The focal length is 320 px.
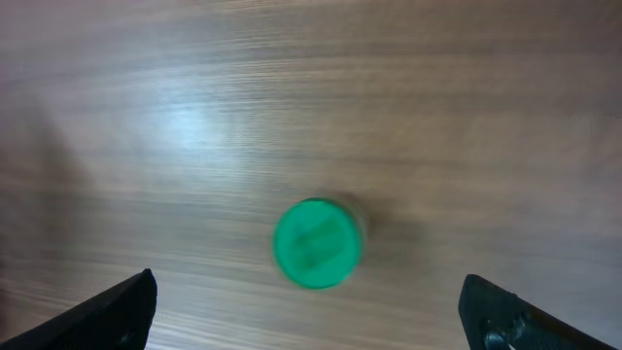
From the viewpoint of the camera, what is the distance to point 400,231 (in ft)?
0.973

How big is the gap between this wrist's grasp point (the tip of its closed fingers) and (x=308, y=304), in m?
0.244

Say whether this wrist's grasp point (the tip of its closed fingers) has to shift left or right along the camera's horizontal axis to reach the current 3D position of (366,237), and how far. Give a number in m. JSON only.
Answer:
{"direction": "right", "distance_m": 0.057}

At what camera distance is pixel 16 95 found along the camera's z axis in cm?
41.1

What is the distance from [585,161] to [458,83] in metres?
0.122

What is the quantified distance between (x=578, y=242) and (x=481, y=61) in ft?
0.572

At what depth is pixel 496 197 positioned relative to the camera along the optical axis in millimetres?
277

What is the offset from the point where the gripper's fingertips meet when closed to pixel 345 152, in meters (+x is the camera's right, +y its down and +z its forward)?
(0.037, -0.056, 0.214)

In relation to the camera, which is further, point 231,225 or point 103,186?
point 103,186

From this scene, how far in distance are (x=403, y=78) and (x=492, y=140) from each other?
0.316 ft

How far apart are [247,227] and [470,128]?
0.778 feet

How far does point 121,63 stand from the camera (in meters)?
0.371

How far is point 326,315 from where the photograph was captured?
31.4 centimetres

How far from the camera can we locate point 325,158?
31.3 cm

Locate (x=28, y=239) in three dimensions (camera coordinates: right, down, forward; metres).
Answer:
(-0.364, 0.086, 0.407)

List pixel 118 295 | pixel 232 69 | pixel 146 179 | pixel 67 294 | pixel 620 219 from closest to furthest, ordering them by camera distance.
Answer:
pixel 118 295, pixel 620 219, pixel 232 69, pixel 146 179, pixel 67 294

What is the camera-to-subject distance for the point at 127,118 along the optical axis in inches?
14.53

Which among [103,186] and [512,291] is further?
[103,186]

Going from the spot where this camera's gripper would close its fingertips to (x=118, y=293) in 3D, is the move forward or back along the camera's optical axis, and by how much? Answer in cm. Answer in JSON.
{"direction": "back", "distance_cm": 1.7}

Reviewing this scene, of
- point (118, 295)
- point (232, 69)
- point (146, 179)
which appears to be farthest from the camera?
point (146, 179)

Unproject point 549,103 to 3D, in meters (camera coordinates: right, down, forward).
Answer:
(0.206, -0.060, 0.267)

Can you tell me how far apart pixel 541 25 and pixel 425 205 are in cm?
18.3

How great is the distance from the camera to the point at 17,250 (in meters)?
0.412

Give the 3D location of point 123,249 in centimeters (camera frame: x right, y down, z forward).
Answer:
(-21.8, 8.9, 37.2)

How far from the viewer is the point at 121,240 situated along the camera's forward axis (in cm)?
37.2

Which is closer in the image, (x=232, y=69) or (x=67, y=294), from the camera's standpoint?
(x=232, y=69)

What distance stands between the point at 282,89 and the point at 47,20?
333mm
